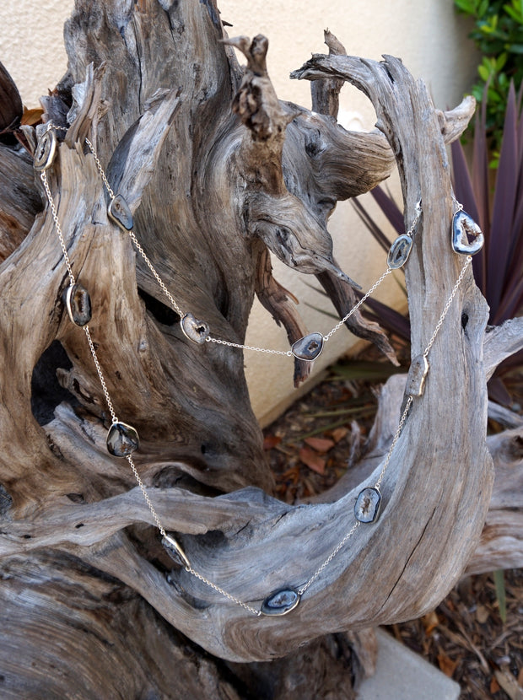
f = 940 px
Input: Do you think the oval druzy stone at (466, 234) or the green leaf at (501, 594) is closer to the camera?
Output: the oval druzy stone
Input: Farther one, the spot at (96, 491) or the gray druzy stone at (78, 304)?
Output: the spot at (96, 491)
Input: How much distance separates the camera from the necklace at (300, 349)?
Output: 515 mm
